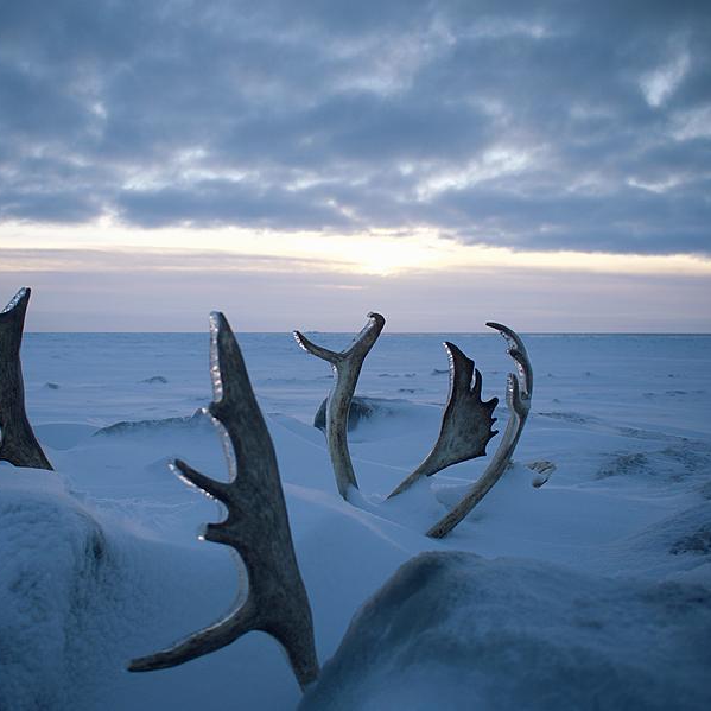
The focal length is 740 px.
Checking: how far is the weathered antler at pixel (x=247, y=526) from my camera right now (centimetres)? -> Close to 106.5 cm.
